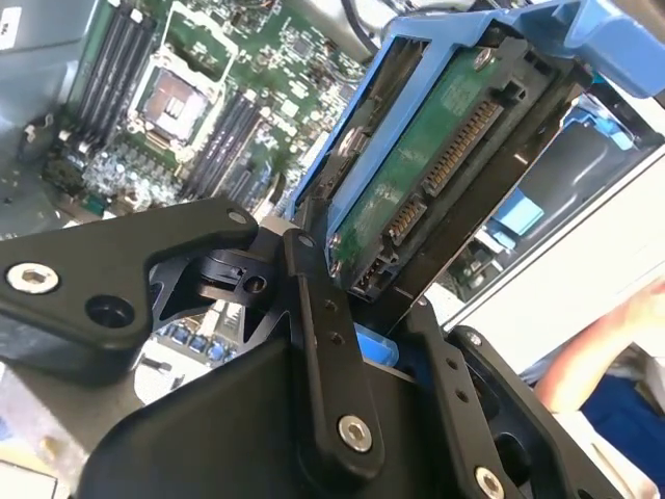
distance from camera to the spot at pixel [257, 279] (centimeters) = 11.3
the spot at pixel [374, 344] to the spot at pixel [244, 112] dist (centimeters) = 37.2
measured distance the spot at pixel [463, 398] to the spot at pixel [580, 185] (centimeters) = 29.3
